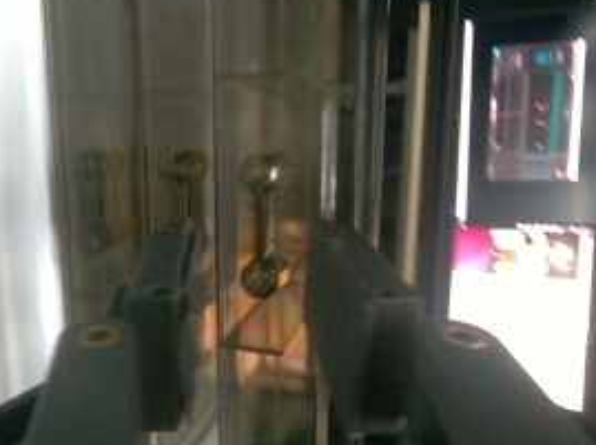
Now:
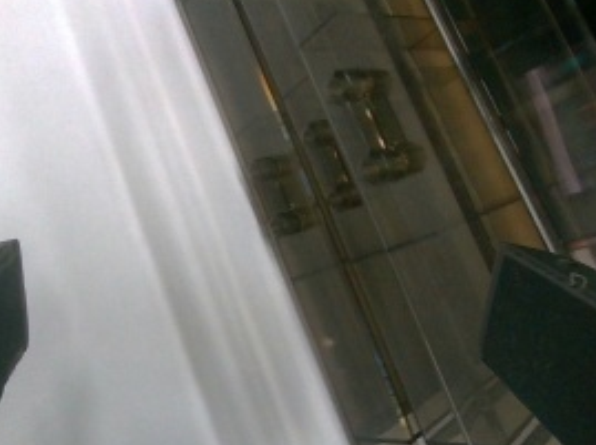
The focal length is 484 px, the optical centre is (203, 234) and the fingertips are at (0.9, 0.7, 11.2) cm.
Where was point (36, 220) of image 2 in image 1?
out of view
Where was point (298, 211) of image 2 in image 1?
[108, 225]
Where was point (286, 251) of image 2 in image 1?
[77, 263]
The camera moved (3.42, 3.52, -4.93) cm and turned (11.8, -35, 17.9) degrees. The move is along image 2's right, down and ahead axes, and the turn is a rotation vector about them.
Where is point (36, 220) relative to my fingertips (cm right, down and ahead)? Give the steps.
Same point in image 1: out of view, so can't triangulate
Depth ≈ 17.1 cm
Right of the camera = (x − centre x) × depth ÷ focal length = (36 − 203) × 17.1 ÷ 484 = -5.9 cm
Down from the camera = (y − centre y) × depth ÷ focal length = (220 − 234) × 17.1 ÷ 484 = -0.5 cm
Offset = (right, down, depth) − fingertips = (-5.9, -0.5, 17.1) − (0.9, 0.7, 11.2) = (-6.8, -1.2, 5.9) cm
Between the fingers? no
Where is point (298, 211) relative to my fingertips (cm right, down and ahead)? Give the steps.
Same point in image 1: (108, 225)
Lens distortion: small
With the camera's turn undone = (108, 225) rotated by (-11.8, 35, -17.9) degrees = (434, 313)
Shift in x = 434 − 298 = 136 px
Pixels from centre = 434 − 203 = 231 px
Depth = (focal length × move right − pixels from centre × move ahead) ÷ shift = (484 × 3.42 − 231 × (-4.93)) ÷ 136 = (1655.28 − (-1138.83)) ÷ 136 = 2794.11 ÷ 136 = 20.5 cm
Right of the camera = (x − centre x) × depth ÷ focal length = (298 − 203) × 20.5 ÷ 484 = 4.0 cm
Down from the camera = (y − centre y) × depth ÷ focal length = (211 − 234) × 20.5 ÷ 484 = -1.0 cm
Offset = (right, down, depth) − fingertips = (4.0, -1.0, 20.5) − (0.9, 0.7, 11.2) = (3.1, -1.7, 9.3) cm
Between the fingers? no
